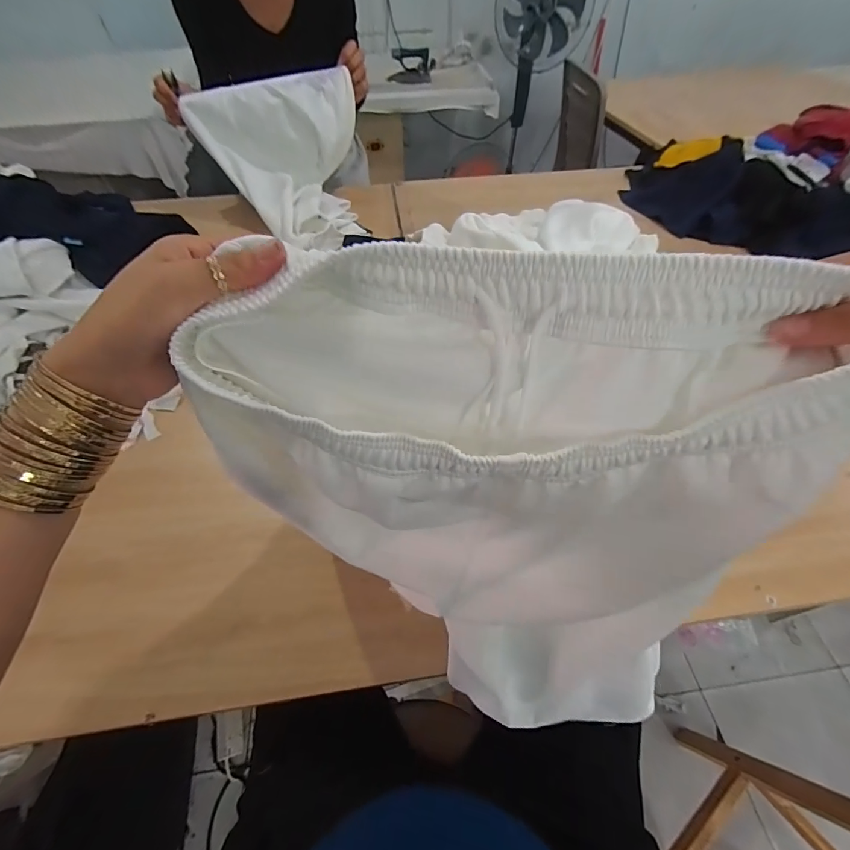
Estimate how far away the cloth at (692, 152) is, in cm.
99.9
